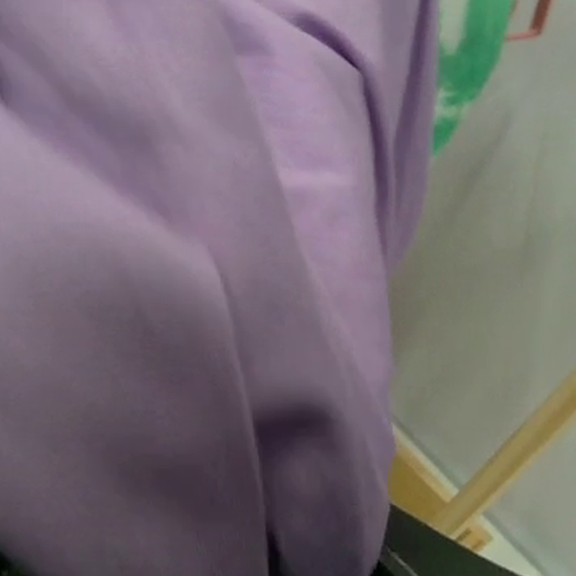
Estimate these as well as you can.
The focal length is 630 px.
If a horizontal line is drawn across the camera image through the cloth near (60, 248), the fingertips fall below it.
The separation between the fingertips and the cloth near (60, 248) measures 9.3 cm.
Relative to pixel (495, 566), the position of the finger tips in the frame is higher.
